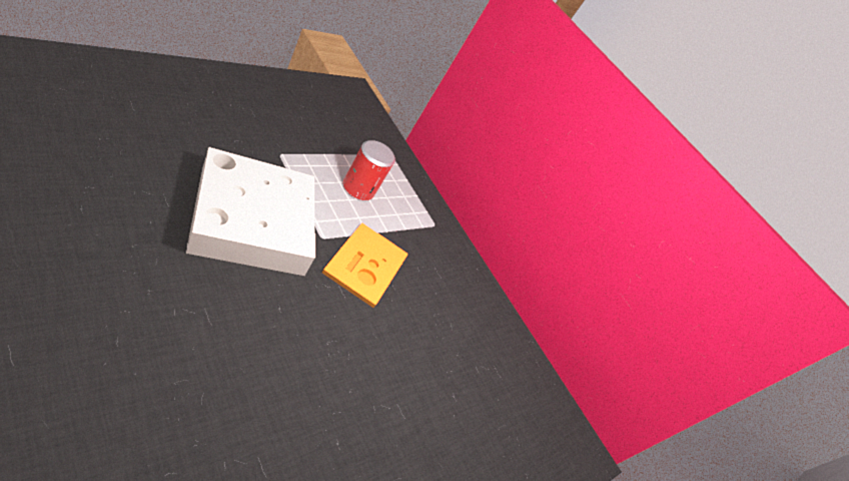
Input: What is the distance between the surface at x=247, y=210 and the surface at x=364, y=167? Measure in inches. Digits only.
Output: 10.5
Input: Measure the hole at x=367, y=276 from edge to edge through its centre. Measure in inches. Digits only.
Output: 1.5
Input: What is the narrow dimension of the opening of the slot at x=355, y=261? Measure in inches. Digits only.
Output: 0.5
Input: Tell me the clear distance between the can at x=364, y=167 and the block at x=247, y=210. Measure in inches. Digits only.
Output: 3.7
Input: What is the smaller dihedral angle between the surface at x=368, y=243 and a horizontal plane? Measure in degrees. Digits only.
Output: 0
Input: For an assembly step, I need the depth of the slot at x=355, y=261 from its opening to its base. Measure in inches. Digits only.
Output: 0.4
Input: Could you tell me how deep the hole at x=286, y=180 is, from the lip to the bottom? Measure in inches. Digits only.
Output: 0.3
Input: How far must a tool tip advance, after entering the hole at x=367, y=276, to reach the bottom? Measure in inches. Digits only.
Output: 0.4
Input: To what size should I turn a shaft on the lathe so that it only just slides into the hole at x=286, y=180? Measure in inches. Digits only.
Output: 0.9
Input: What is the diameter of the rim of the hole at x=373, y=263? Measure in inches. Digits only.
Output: 0.8
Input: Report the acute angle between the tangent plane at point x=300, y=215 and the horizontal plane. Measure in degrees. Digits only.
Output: 0
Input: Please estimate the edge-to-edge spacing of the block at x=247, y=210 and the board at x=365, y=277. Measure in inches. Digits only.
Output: 1.2
